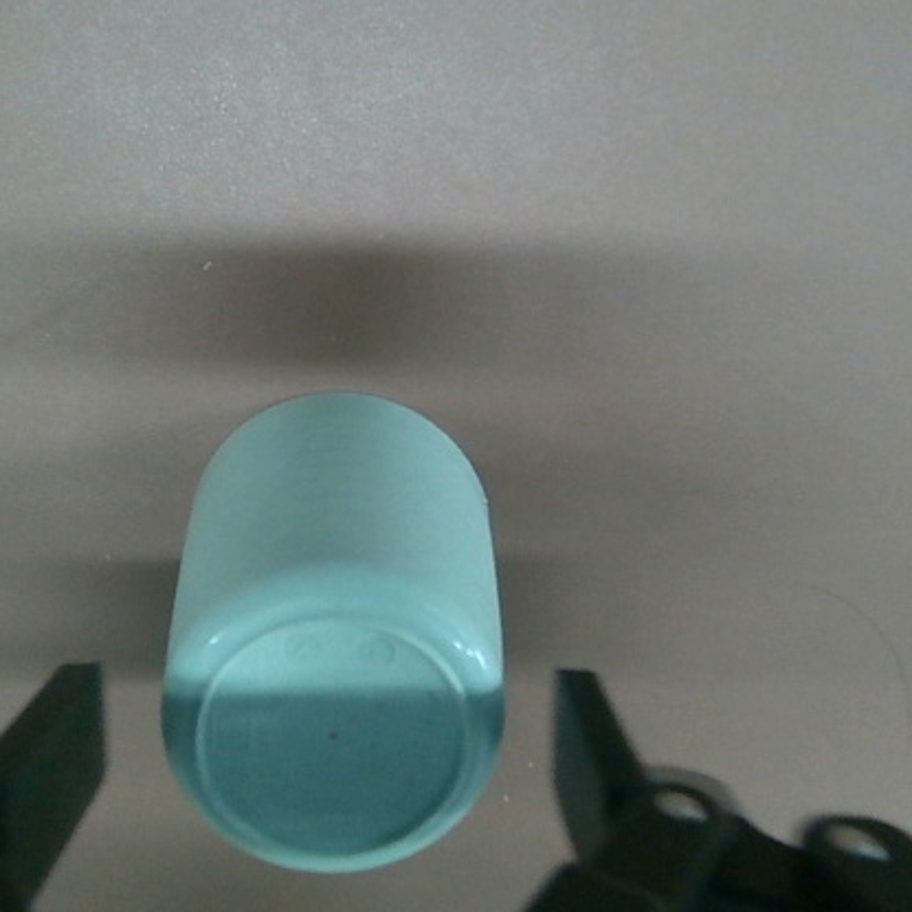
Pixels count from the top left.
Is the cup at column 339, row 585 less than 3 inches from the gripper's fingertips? Yes.
